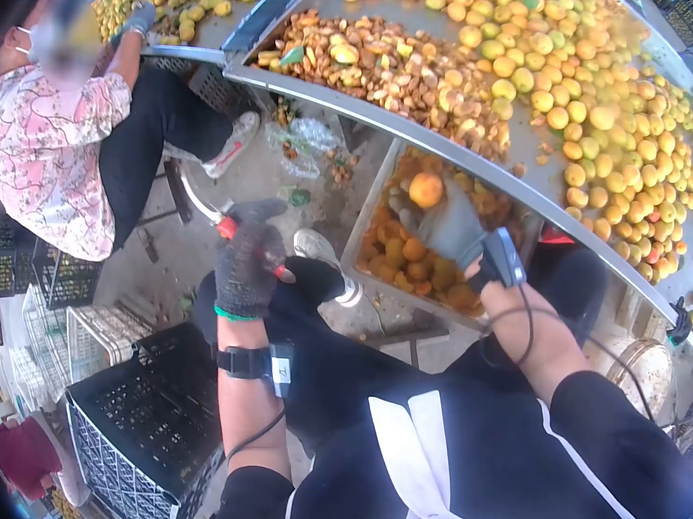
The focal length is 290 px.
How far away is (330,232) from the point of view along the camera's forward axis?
33.68 inches

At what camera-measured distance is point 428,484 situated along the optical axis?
14.5 centimetres

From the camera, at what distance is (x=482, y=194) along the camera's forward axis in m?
0.572

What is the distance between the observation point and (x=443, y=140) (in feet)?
1.172

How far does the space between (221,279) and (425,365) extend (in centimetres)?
68.3

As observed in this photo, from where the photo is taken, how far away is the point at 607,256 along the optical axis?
328 millimetres

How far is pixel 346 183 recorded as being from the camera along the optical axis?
84.5 centimetres

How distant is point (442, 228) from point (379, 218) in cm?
22.5

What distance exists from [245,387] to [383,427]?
0.176 meters

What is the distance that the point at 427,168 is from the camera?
1.976ft

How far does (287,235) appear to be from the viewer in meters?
0.863

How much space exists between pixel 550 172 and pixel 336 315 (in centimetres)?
67.1

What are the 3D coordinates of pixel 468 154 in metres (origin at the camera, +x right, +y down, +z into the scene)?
(0.167, -0.148, 0.356)

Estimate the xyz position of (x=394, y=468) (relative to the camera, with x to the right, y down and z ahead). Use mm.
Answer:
(30, 152, 167)

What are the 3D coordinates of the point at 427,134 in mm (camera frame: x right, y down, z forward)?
(108, -174, 359)

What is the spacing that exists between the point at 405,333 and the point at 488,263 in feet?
1.759

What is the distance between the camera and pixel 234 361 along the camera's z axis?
11.74 inches
